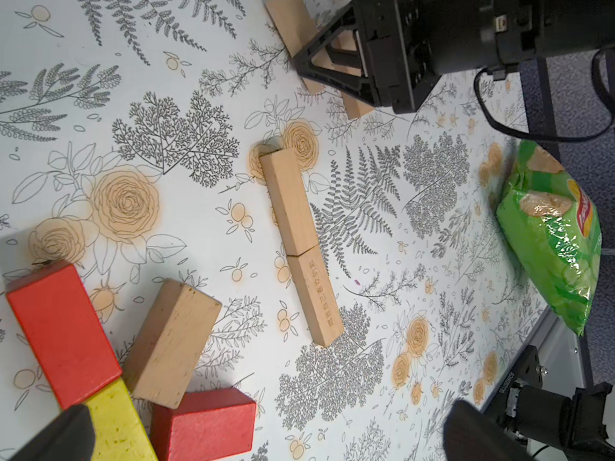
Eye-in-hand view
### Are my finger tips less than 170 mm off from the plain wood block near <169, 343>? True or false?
true

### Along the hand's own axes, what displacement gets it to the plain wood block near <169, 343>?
left: 51 mm, down: 61 mm, forward: 85 mm

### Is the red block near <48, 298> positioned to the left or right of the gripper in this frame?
left

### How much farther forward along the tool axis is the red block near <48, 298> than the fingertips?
around 70 mm

